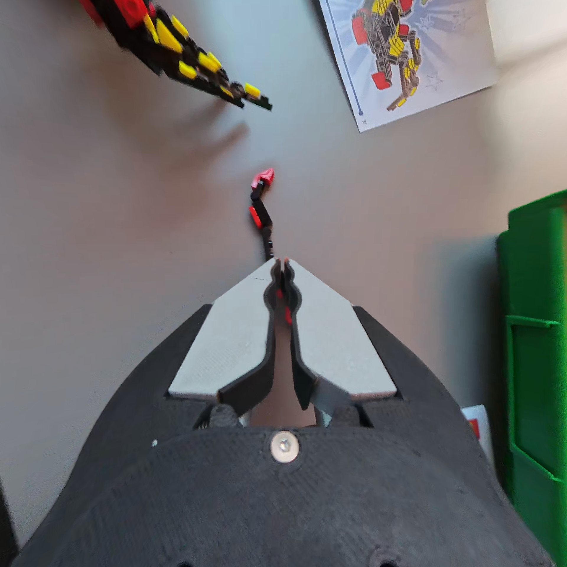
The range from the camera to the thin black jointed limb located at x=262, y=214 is 0.16 m.
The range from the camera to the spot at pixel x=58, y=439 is 0.16 m.
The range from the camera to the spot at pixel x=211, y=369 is 0.07 m.
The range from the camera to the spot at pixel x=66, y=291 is 0.16 m.
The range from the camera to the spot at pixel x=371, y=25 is 0.16 m.
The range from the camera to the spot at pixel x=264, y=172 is 0.16 m.
